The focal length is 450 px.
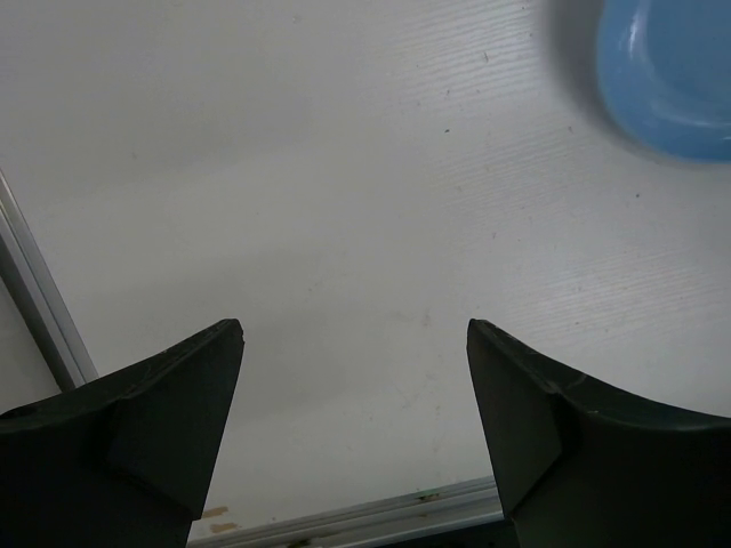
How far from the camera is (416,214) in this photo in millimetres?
336

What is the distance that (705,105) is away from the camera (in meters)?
0.30

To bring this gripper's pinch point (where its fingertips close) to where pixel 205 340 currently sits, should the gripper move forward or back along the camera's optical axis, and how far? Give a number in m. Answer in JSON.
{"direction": "back", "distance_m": 0.030}

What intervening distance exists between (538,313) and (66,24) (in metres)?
0.40

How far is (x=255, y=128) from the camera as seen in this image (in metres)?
0.32

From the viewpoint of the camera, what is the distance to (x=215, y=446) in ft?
0.41

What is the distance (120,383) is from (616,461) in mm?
90

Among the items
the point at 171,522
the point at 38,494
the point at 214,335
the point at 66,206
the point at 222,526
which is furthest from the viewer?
the point at 222,526

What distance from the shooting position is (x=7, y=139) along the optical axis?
0.33m

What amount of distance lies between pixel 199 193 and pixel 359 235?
4.90 inches

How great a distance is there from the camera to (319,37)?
30.5 centimetres

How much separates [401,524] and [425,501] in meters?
0.03

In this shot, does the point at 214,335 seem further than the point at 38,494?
Yes

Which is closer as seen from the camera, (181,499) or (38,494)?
(38,494)

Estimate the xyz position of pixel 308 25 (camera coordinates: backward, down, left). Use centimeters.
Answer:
(-30.3, -17.4, 4.1)

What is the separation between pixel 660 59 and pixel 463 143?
5.52 inches

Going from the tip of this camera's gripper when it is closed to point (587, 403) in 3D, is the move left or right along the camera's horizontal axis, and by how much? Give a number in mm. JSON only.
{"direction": "right", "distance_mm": 43}

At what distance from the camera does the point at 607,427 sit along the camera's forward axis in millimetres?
61

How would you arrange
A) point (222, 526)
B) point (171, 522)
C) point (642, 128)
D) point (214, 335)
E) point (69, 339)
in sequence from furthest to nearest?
point (222, 526)
point (69, 339)
point (642, 128)
point (214, 335)
point (171, 522)

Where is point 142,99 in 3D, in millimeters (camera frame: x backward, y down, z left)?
(-318, -130, 163)

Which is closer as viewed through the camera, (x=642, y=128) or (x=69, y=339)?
(x=642, y=128)

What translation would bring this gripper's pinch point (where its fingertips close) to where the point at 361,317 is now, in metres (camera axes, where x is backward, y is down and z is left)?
(-0.210, 0.014, 0.000)

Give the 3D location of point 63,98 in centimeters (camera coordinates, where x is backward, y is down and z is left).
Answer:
(-31.9, -13.1, 22.0)

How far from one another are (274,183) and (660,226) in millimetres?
294

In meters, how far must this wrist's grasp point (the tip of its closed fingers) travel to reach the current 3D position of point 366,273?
0.20

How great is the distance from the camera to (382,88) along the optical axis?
313 mm

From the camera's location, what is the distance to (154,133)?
324mm
